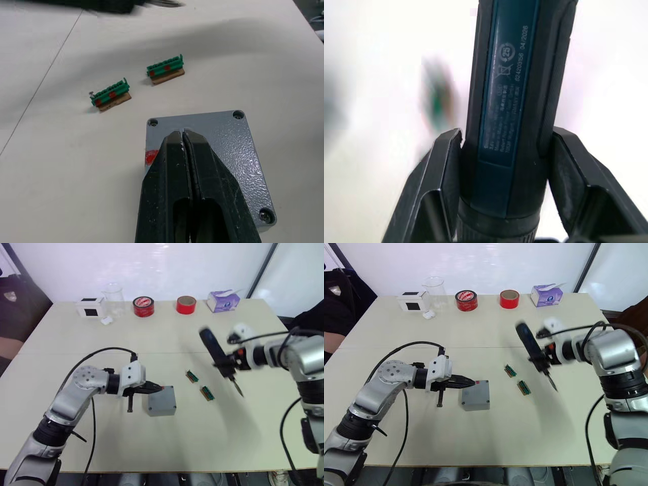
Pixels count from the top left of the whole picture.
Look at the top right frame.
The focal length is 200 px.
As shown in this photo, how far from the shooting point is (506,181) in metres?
0.07

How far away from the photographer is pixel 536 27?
0.207ft

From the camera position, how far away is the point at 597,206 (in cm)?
5.9

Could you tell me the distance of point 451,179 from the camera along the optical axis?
0.07m

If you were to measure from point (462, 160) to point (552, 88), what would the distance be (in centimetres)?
4.6

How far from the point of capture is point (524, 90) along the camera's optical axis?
0.07 meters

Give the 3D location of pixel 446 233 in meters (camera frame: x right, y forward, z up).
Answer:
(-0.013, 0.065, -0.038)

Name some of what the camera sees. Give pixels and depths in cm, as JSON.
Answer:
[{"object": "blue label", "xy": [508, 90], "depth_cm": 6.8}]

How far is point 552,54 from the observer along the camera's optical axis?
0.07 metres

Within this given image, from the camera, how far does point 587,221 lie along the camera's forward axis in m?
0.06

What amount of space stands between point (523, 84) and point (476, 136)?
1.03 inches

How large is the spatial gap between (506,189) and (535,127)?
2.7 cm

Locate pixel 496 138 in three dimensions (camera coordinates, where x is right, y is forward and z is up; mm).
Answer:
(4, 73, -8)

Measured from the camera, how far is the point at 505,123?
71 mm
